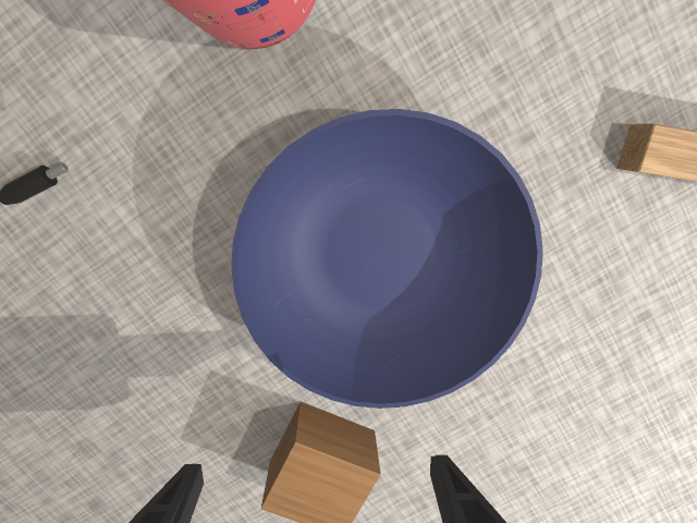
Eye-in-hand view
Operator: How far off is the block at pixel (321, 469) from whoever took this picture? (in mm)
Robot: 274 mm
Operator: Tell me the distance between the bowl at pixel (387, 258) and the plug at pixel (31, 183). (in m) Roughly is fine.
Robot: 0.20 m
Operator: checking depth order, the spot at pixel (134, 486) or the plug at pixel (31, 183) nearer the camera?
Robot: the plug at pixel (31, 183)
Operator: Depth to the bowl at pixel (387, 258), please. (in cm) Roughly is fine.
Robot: 28 cm
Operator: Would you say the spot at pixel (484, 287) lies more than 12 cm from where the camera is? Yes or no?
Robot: yes
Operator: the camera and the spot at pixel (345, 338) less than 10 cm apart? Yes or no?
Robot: no
